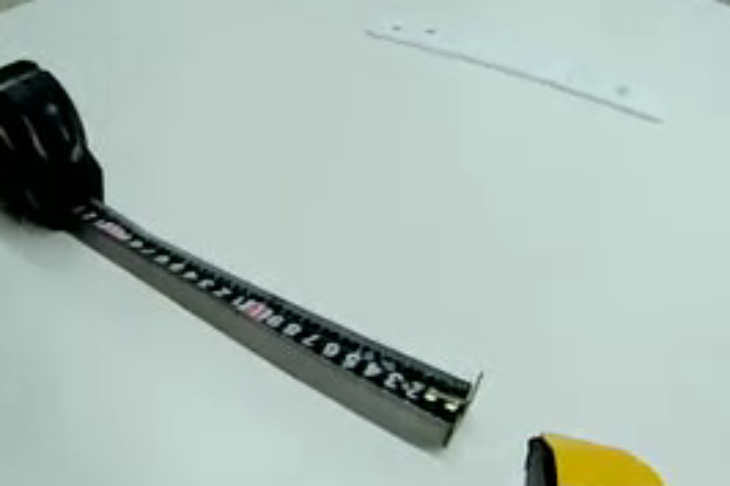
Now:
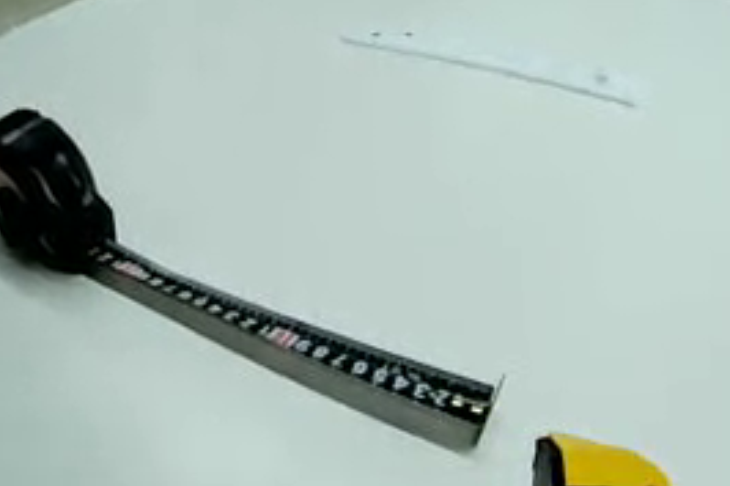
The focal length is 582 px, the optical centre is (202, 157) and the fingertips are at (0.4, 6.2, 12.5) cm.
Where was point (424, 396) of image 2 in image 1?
[395, 387]
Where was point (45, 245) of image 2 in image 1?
[30, 198]
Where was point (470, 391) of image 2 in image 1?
[446, 386]
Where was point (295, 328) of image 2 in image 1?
[269, 302]
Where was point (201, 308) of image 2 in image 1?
[177, 275]
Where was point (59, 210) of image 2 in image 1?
[46, 162]
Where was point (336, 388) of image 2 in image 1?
[305, 370]
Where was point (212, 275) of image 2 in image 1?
[192, 245]
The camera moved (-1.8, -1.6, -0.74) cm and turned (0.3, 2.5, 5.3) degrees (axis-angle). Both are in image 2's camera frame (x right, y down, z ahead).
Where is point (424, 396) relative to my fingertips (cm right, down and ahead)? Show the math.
Same point in image 1: (395, 387)
Lens distortion: too large to triangulate
Depth by eye ≈ 21.4 cm
Right of the camera ≈ 9.2 cm
Down from the camera ≈ 9.9 cm
Offset = (right, down, depth) - fingertips = (9.2, 9.9, 21.4) - (0.4, 6.2, 12.5) = (8.8, 3.7, 8.9) cm
Between the fingers? no
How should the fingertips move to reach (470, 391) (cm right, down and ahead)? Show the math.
Same point in image 1: (446, 386)
Lens distortion: too large to triangulate
Depth by eye ≈ 20.9 cm
Right of the camera ≈ 11.1 cm
Down from the camera ≈ 9.7 cm
Offset = (right, down, depth) - fingertips = (11.1, 9.7, 20.9) - (0.4, 6.2, 12.5) = (10.7, 3.5, 8.4) cm
Between the fingers? no
